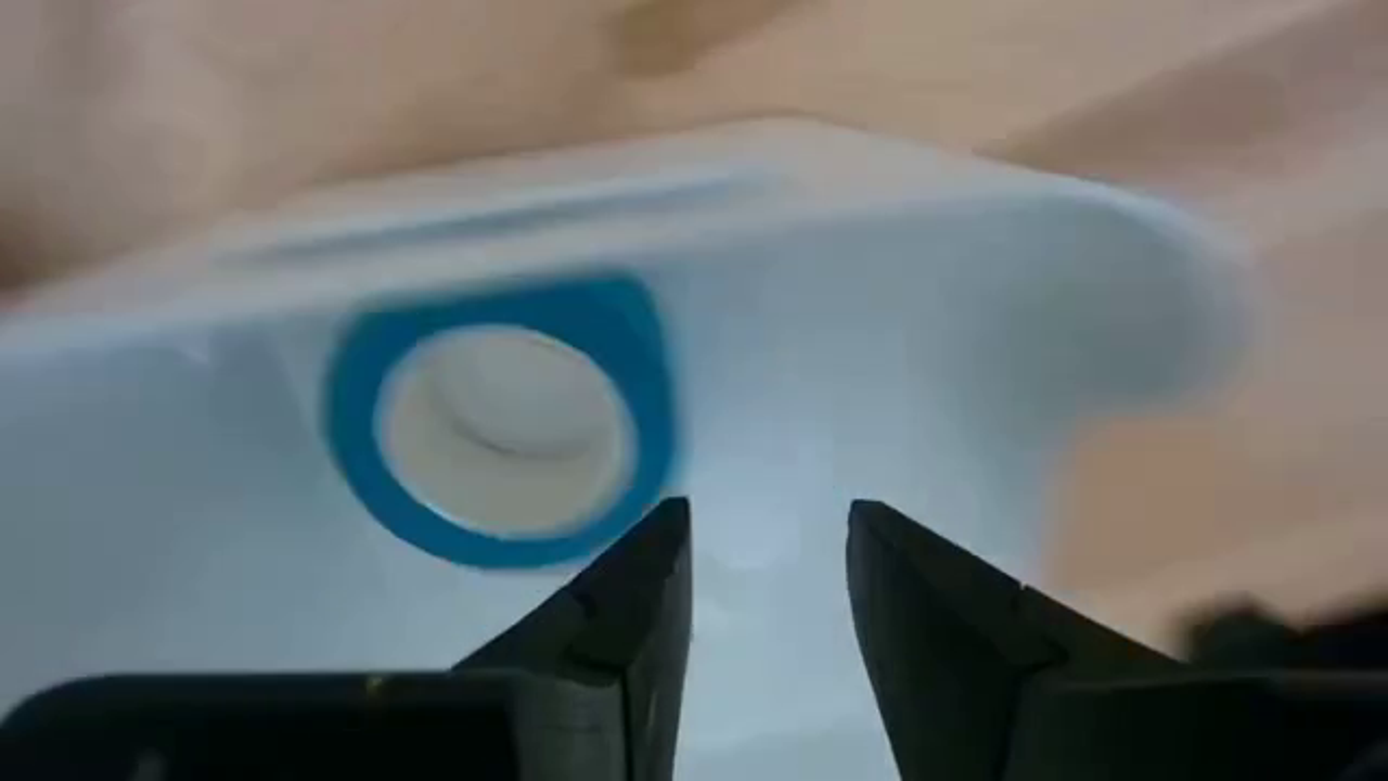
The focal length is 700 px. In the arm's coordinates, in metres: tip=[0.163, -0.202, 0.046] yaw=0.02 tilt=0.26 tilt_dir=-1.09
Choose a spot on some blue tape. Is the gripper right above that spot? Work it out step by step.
Blue tape: pixel (595, 313)
Going straight down, the gripper lands at: (721, 363)
Gap right in the image ≈ -0.025 m
Gap up in the image ≈ 0.013 m
Image right, in the arm's axes = (cos(yaw), sin(yaw)) = (cos(0.02), sin(0.02)) = (1.000, 0.020)
Image up, in the arm's axes = (-sin(yaw), cos(yaw)) = (-0.020, 1.000)
Move = gap right * image right + gap up * image up = -0.025 * (1.000, 0.020) + 0.013 * (-0.020, 1.000) = (-0.025, 0.012) m
New position = tip + move = (0.163, -0.202) + (-0.025, 0.012) = (0.138, -0.190) m
Distance to move = sqrt((-0.025)^2 + 0.012^2) = 0.028 m
Lined up (within 0.02 m)? 0.028 >= 0.02, so no
